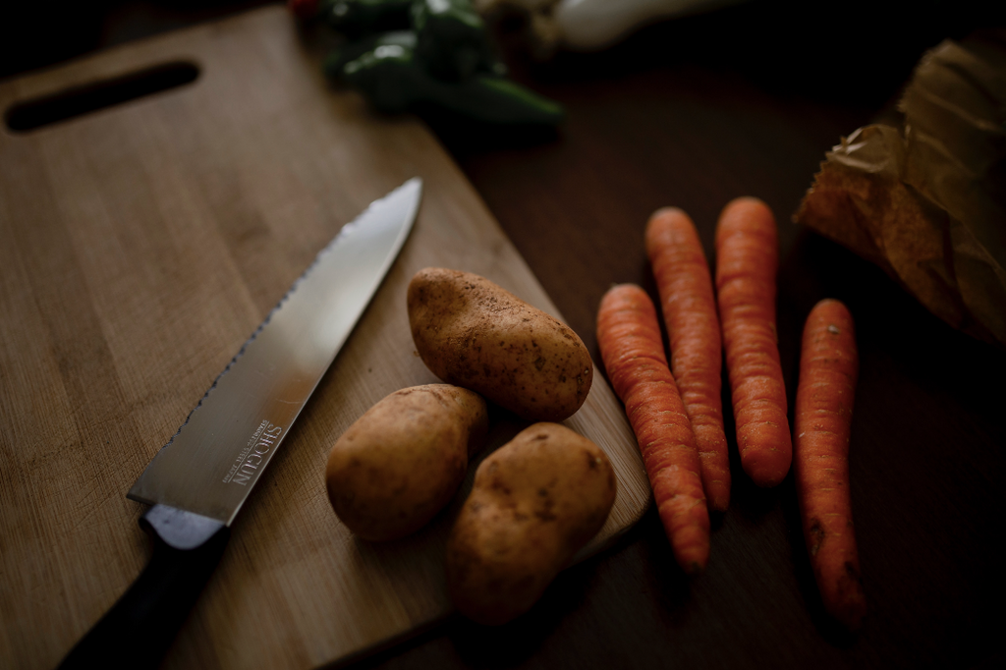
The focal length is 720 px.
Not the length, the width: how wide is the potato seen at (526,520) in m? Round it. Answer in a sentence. The potato seen at (526,520) has a width of 0.05 m.
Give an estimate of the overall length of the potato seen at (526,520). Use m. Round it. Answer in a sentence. From one end to the other, the potato seen at (526,520) is roughly 0.08 m.
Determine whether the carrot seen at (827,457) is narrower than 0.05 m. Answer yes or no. Yes.
